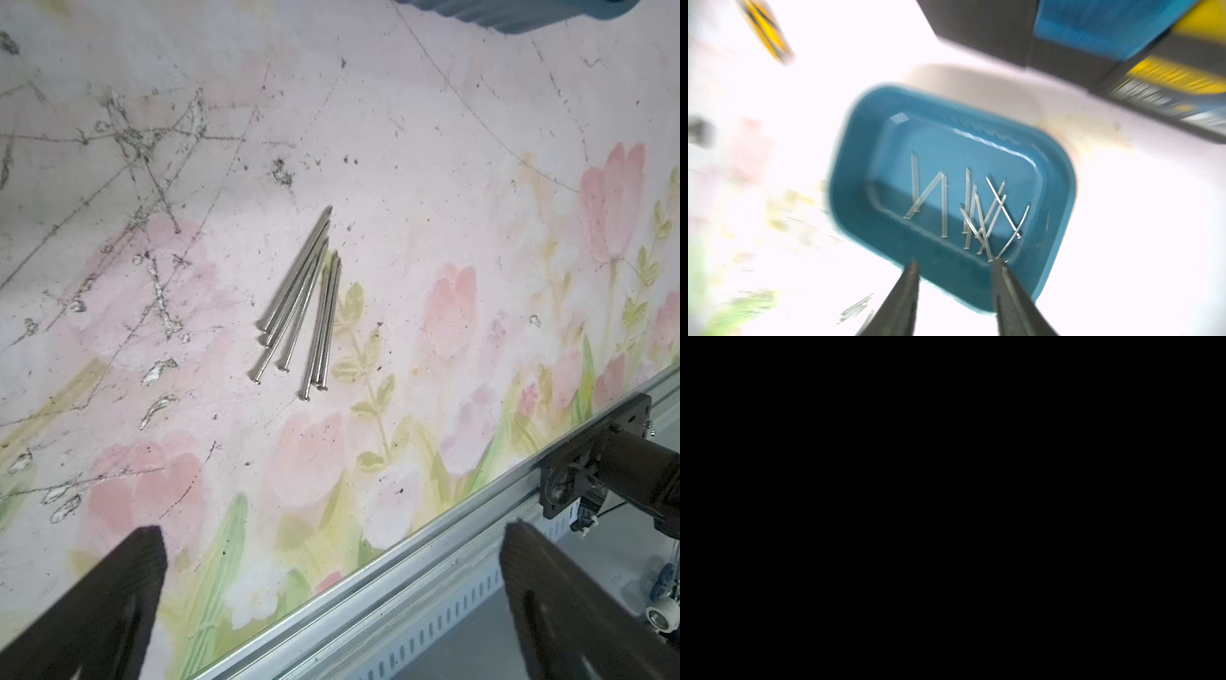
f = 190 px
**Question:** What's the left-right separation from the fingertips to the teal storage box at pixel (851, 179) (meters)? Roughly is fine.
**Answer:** left: 0.13 meters

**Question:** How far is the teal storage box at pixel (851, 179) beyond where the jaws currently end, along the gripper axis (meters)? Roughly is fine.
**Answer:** 0.14 meters

